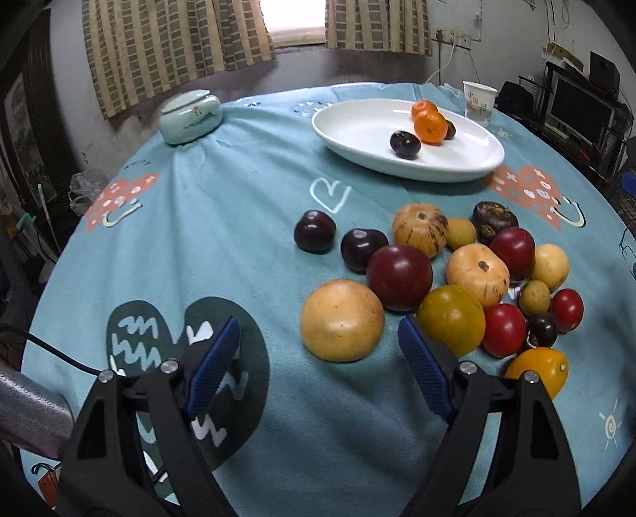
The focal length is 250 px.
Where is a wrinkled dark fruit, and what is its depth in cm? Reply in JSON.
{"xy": [361, 243], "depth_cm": 15.6}
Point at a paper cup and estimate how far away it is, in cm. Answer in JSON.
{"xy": [480, 96], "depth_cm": 30.7}
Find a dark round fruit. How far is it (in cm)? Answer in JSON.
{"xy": [405, 144], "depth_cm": 23.6}
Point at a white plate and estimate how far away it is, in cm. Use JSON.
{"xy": [356, 130], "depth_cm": 31.7}
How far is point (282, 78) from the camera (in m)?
0.869
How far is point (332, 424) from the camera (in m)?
0.100
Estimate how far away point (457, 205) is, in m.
0.203
